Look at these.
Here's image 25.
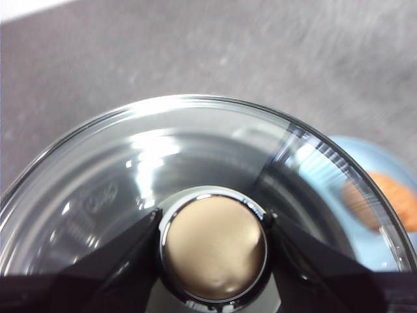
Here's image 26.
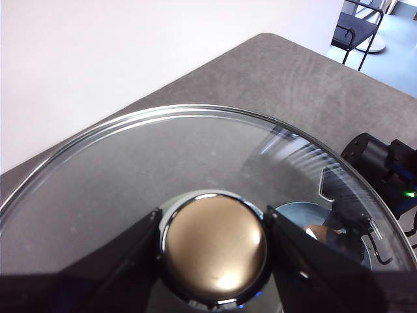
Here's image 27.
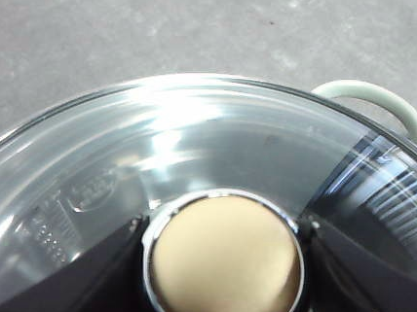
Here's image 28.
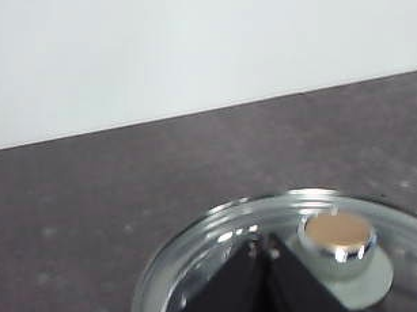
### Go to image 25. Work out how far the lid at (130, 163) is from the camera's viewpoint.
0.187 m

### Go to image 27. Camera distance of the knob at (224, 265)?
0.102 m

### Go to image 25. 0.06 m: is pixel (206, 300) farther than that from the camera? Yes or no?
yes

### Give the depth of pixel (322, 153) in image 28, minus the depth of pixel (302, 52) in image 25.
0.256 m

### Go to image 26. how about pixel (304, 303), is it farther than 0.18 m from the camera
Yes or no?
no

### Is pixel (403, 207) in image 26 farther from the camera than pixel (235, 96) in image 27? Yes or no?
yes

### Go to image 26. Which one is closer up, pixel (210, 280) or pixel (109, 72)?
pixel (210, 280)

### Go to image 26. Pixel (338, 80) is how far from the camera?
0.903 m

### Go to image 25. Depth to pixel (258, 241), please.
0.105 m

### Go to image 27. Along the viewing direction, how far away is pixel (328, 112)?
0.198 m

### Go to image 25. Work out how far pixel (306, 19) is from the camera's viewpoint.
0.592 m

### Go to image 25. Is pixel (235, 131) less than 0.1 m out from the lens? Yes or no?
no

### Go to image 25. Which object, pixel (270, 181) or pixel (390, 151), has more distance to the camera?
pixel (390, 151)

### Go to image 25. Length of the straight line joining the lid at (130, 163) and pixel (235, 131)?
0.071 m

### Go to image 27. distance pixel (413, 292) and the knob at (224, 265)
0.040 m

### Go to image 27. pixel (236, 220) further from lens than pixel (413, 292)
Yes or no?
yes

